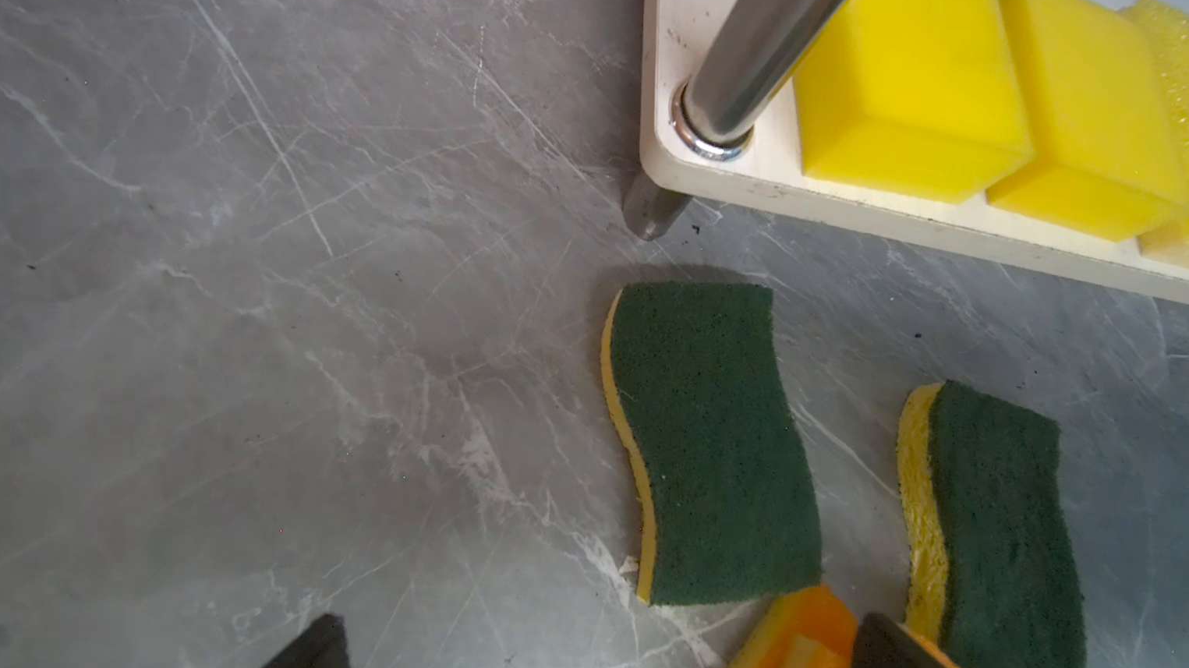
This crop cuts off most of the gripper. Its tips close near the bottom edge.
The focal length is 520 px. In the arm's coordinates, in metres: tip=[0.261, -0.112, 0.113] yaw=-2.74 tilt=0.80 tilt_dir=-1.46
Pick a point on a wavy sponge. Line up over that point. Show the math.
Wavy sponge: at (992, 602)
Going straight down, the gripper lands at: (516, 586)
Error right in the picture ≈ 0.188 m
Error up in the picture ≈ -0.009 m
Picture right, in the arm's axes = (cos(yaw), sin(yaw)) = (cos(-2.74), sin(-2.74)) = (-0.920, -0.391)
Picture up, in the arm's axes = (-sin(yaw), cos(yaw)) = (0.391, -0.920)
Move = error right × picture right + error up × picture up = 0.188 × (-0.920, -0.391) + (-0.009) × (0.391, -0.920) = (-0.176, -0.065) m
Target = tip + move = (0.261, -0.112) + (-0.176, -0.065) = (0.085, -0.177) m
Distance to move = √((-0.176)² + (-0.065)²) = 0.188 m
Lined up before the move (within 0.02 m)? 0.188 ≥ 0.02, so no
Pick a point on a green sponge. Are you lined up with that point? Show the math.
Green sponge: at (696, 401)
Going straight down, the gripper lands at: (516, 586)
Error right in the picture ≈ 0.061 m
Error up in the picture ≈ 0.061 m
Picture right, in the arm's axes = (cos(yaw), sin(yaw)) = (cos(-2.74), sin(-2.74)) = (-0.920, -0.391)
Picture up, in the arm's axes = (-sin(yaw), cos(yaw)) = (0.391, -0.920)
Move = error right × picture right + error up × picture up = 0.061 × (-0.920, -0.391) + 0.061 × (0.391, -0.920) = (-0.032, -0.080) m
Target = tip + move = (0.261, -0.112) + (-0.032, -0.080) = (0.229, -0.192) m
Distance to move = √((-0.032)² + (-0.080)²) = 0.086 m
Lined up (within 0.02 m)? 0.086 ≥ 0.02, so no
